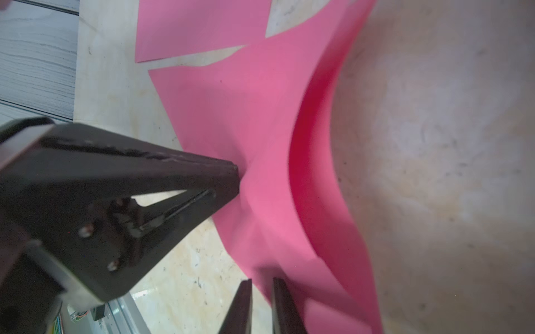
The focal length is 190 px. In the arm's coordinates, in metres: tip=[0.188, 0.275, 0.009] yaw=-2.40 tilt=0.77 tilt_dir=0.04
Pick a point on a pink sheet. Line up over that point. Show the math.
Pink sheet: at (248, 107)
Spot straight below the gripper: (266, 282)
Error right in the image ≈ -0.010 m
Error up in the image ≈ 0.085 m
Image right, in the arm's axes = (cos(yaw), sin(yaw)) = (cos(-2.40), sin(-2.40)) = (-0.737, -0.675)
Image up, in the arm's axes = (-sin(yaw), cos(yaw)) = (0.675, -0.737)
Move = error right × image right + error up × image up = -0.010 × (-0.737, -0.675) + 0.085 × (0.675, -0.737) = (0.065, -0.056) m
Target = tip + move = (0.188, 0.275) + (0.065, -0.056) = (0.253, 0.219) m
Distance to move = √(0.065² + (-0.056)²) = 0.086 m
Lined up to begin with (within 0.02 m)? 0.086 ≥ 0.02, so no
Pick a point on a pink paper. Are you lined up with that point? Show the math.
Pink paper: at (181, 27)
Spot straight below the gripper: (266, 282)
Error right in the image ≈ -0.083 m
Error up in the image ≈ 0.158 m
Image right, in the arm's axes = (cos(yaw), sin(yaw)) = (cos(-2.40), sin(-2.40)) = (-0.737, -0.675)
Image up, in the arm's axes = (-sin(yaw), cos(yaw)) = (0.675, -0.737)
Move = error right × image right + error up × image up = -0.083 × (-0.737, -0.675) + 0.158 × (0.675, -0.737) = (0.168, -0.060) m
Target = tip + move = (0.188, 0.275) + (0.168, -0.060) = (0.356, 0.215) m
Distance to move = √(0.168² + (-0.060)²) = 0.178 m
Lined up (within 0.02 m)? 0.178 ≥ 0.02, so no
